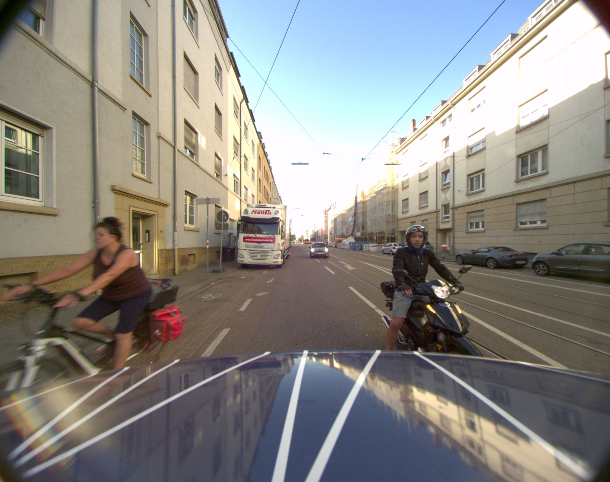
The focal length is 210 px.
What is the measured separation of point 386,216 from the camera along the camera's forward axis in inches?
1299

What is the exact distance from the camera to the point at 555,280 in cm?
924

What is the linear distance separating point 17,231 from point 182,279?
16.5 ft

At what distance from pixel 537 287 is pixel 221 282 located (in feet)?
37.9

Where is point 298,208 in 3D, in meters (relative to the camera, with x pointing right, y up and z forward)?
(-1.74, 7.84, 47.68)

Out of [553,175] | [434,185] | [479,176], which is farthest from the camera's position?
[434,185]

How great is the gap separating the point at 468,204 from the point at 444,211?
333 cm

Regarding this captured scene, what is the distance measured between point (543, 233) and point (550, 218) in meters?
0.94

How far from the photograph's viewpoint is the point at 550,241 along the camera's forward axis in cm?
1247

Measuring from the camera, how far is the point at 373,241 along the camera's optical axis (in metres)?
41.4

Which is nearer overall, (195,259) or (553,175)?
(195,259)

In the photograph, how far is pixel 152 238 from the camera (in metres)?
7.86

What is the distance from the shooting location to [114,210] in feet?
20.3

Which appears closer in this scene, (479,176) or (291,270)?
(291,270)

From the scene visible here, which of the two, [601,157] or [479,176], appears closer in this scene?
[601,157]

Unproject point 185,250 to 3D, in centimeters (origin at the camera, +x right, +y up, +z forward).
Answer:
(-572, -32, 1016)

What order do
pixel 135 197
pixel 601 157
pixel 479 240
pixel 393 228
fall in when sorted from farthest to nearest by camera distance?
pixel 393 228, pixel 479 240, pixel 601 157, pixel 135 197

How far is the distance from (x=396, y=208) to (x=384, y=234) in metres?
4.16

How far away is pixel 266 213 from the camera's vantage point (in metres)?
11.7

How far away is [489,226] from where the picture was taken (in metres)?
16.4

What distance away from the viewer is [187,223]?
10.8 meters

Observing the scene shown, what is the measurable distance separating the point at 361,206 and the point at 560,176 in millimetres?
30664

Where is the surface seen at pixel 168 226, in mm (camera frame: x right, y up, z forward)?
(-5663, 687, 8799)
